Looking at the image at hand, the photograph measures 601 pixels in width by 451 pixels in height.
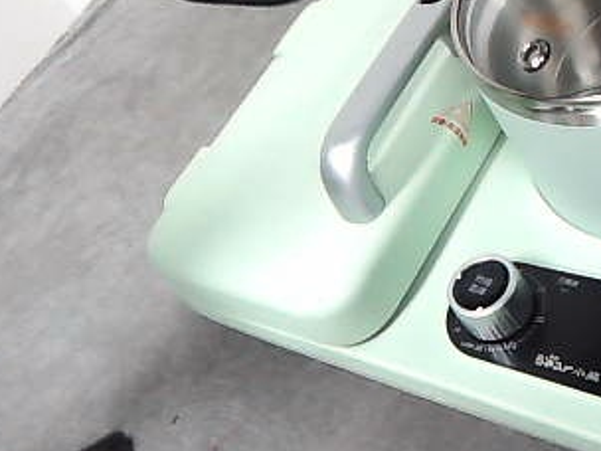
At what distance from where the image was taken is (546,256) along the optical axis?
1.291 ft

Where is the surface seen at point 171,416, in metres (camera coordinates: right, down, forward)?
(-0.077, 0.115, 0.546)

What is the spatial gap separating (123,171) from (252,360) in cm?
27.7

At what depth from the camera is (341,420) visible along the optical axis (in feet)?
1.55

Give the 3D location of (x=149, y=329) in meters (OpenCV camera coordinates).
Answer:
(-0.100, 0.069, 0.610)

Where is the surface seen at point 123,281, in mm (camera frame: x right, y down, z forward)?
(-125, 41, 659)

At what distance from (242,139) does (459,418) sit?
0.674 feet

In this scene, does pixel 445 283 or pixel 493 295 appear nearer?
pixel 493 295

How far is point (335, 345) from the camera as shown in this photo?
42.7 cm

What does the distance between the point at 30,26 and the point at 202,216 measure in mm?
1348

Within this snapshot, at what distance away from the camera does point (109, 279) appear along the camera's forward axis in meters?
0.67

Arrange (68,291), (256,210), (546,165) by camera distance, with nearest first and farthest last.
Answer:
(546,165), (256,210), (68,291)

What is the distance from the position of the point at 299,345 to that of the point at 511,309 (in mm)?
126

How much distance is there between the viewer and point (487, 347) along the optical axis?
378mm

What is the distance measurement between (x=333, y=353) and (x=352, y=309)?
36 millimetres

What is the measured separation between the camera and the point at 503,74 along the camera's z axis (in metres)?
0.37

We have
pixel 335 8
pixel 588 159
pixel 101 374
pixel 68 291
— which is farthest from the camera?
pixel 68 291

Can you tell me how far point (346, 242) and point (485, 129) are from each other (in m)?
0.09

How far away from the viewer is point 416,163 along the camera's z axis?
0.43 meters

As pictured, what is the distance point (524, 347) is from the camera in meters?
0.37

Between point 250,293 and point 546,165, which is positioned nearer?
point 546,165

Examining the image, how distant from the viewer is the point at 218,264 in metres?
0.47

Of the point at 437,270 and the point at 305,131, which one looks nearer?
the point at 437,270
